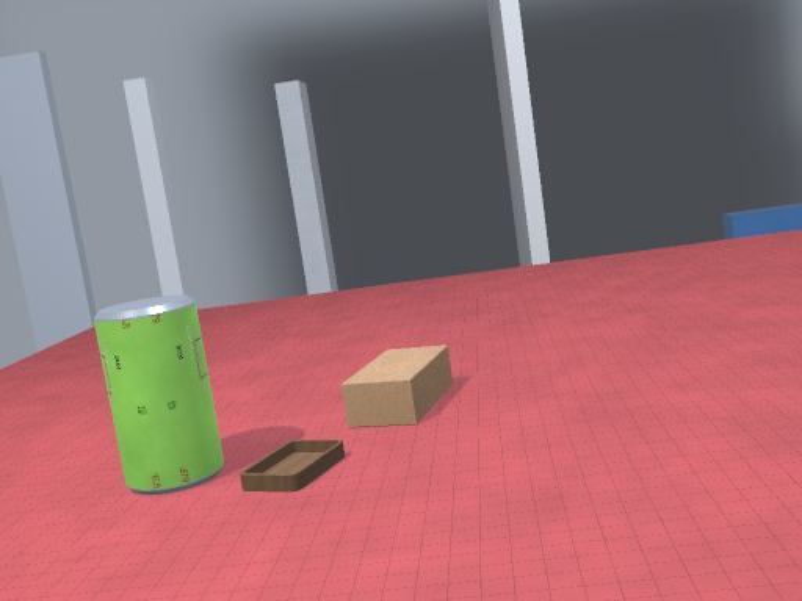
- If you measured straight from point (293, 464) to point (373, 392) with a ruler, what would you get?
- 93 mm.
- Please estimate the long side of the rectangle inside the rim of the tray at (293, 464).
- 62 mm.
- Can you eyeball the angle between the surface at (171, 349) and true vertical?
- 0 degrees.
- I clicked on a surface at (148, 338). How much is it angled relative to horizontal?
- 90 degrees.
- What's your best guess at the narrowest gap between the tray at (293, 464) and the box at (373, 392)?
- 58 mm.
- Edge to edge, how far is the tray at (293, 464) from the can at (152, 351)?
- 31 mm.
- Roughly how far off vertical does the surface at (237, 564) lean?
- 90 degrees.
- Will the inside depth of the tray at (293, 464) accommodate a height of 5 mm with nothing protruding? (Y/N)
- Y.
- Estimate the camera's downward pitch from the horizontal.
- 8 degrees.
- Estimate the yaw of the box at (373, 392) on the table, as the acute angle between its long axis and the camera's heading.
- 19 degrees.
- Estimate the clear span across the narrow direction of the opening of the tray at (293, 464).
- 38 mm.
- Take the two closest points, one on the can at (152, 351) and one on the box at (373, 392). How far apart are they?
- 99 mm.
